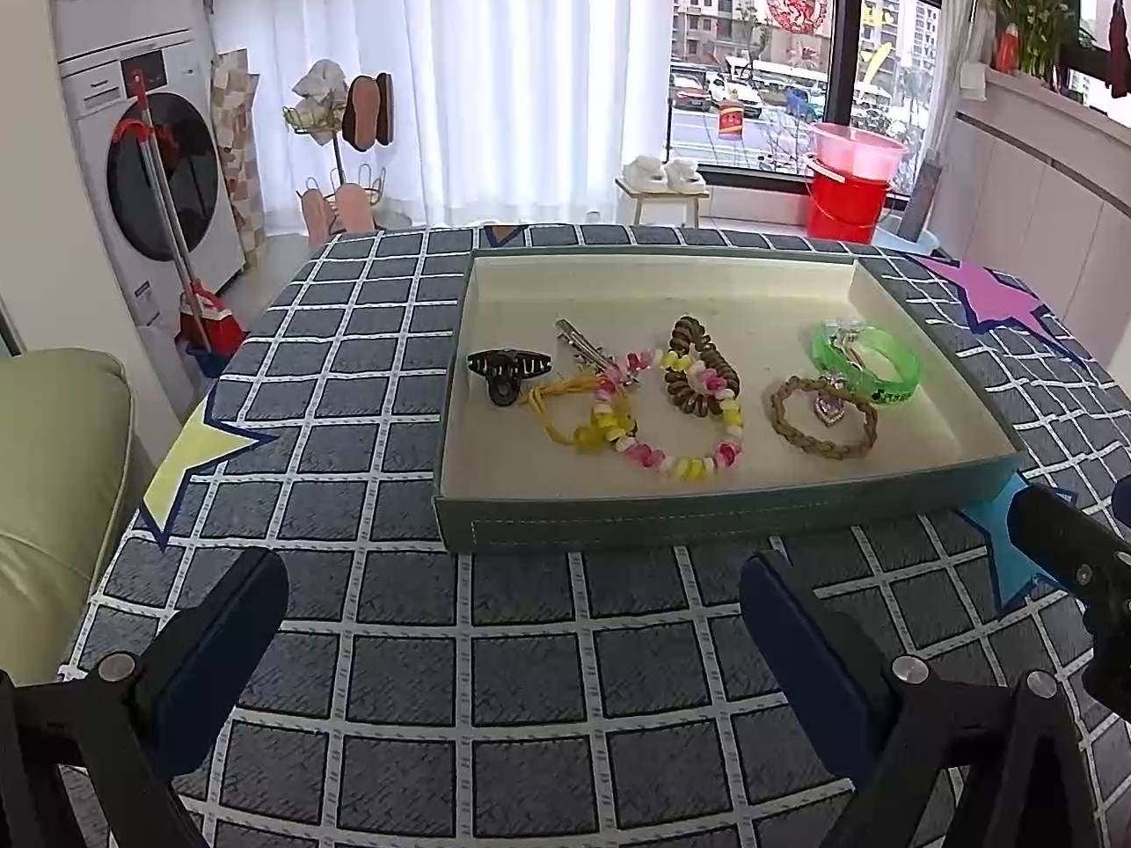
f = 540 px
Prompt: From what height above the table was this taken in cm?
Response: about 18.1 centimetres

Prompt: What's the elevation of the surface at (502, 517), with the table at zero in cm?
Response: about 2.6 centimetres

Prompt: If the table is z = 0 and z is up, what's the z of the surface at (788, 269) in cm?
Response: about 2.2 centimetres

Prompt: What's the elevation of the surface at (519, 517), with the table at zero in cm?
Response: about 2.6 centimetres

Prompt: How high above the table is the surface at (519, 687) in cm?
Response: about 0.0 centimetres

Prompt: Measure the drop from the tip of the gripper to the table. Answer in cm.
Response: about 7.1 centimetres

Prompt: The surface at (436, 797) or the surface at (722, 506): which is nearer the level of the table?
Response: the surface at (436, 797)

